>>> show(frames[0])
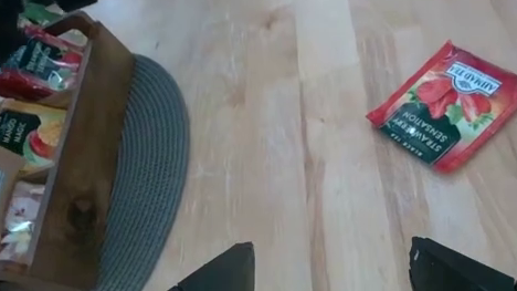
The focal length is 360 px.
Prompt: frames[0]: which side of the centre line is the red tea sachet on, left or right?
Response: Right.

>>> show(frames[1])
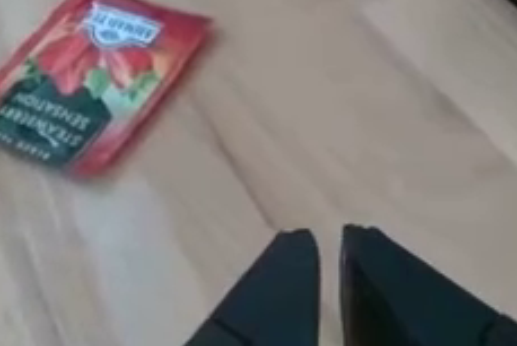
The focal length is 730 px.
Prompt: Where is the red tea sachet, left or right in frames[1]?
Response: Left.

